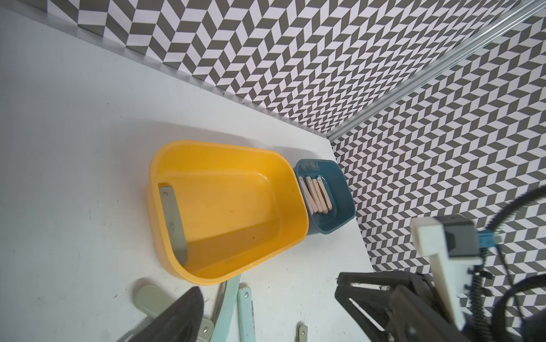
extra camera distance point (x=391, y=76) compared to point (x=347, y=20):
21.1 cm.
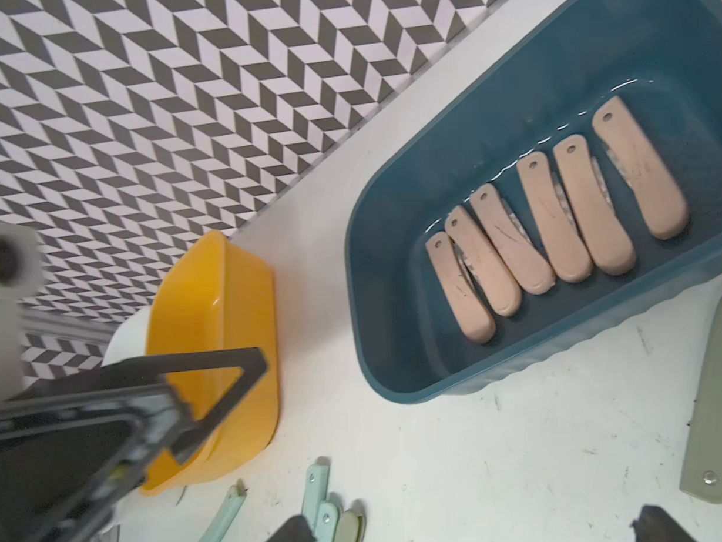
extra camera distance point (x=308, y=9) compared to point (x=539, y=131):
12.2 cm.
